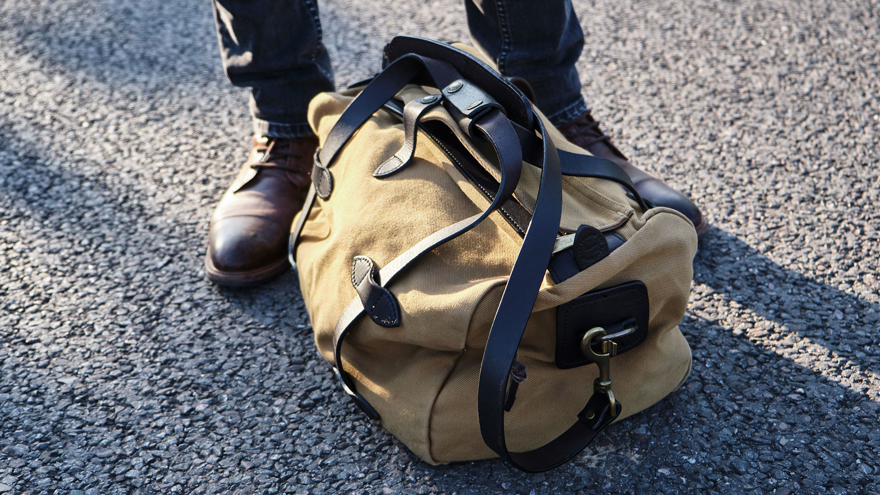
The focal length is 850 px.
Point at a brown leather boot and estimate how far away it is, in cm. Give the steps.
Pixel: (640, 179)
Opposite edges: (570, 123), (707, 228)
Span in the image = √((707 − 570)² + (228 − 123)²) = 173 px
True span ≈ 24.0 cm
Distance from the camera = focal length × true span ÷ span in the image = 850 × 24.0 ÷ 173 = 117.9 cm
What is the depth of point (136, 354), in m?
1.037
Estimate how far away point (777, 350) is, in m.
0.995
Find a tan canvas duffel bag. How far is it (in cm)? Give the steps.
Pixel: (484, 265)
Opposite edges: (340, 92), (614, 420)
Span in the image = √((614 − 340)² + (420 − 92)²) = 427 px
True span ≈ 43.3 cm
Distance from the camera = focal length × true span ÷ span in the image = 850 × 43.3 ÷ 427 = 86.2 cm
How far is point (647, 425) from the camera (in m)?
0.917
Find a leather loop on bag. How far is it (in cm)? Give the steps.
Pixel: (407, 135)
Opposite edges: (386, 176), (431, 94)
Span in the image = √((431 − 386)² + (176 − 94)²) = 94 px
True span ≈ 10.4 cm
Distance from the camera = focal length × true span ÷ span in the image = 850 × 10.4 ÷ 94 = 94.0 cm
